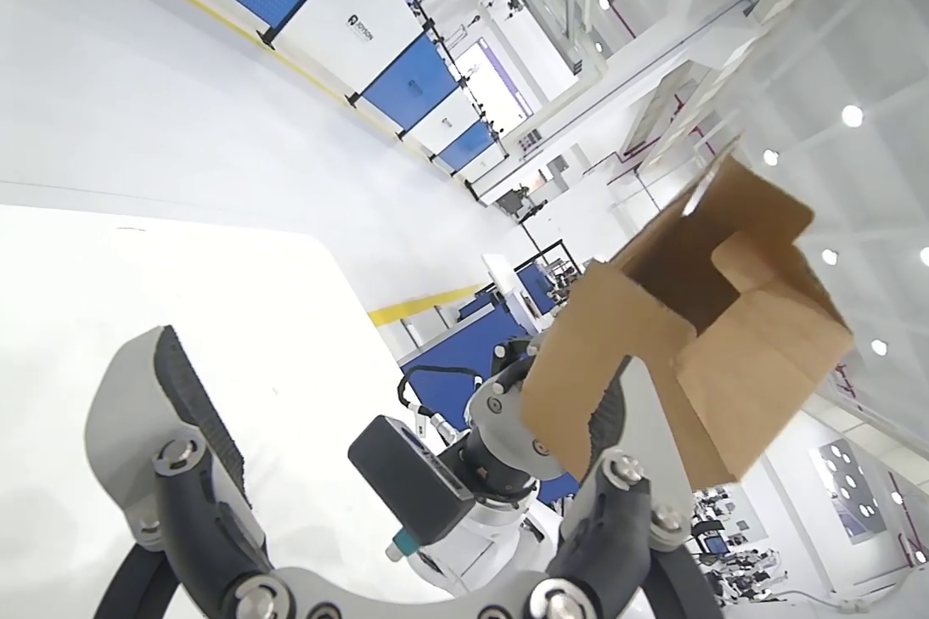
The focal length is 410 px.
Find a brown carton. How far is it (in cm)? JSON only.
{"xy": [712, 295], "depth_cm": 16.4}
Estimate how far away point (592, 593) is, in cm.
6.1
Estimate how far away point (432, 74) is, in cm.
417.5
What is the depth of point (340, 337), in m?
0.625
